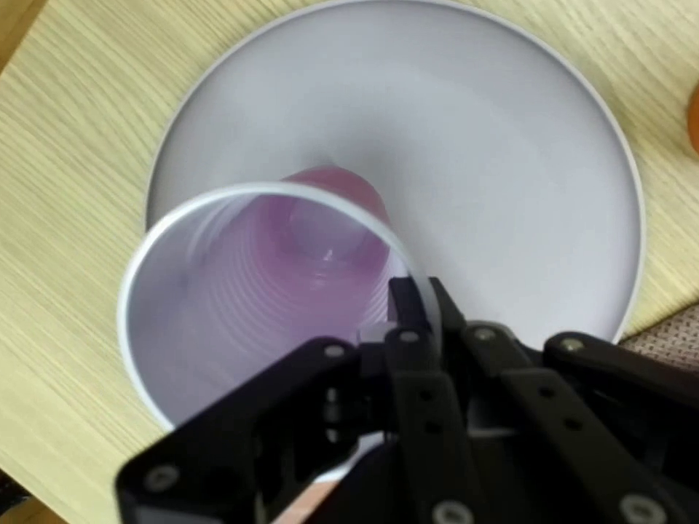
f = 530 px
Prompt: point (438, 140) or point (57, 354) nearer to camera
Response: Point (438, 140)

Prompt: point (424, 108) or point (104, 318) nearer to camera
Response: Point (424, 108)

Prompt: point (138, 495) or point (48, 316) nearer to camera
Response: Point (138, 495)

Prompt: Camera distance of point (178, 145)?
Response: About 28.8 cm

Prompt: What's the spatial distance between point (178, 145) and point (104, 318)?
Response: About 13.0 cm

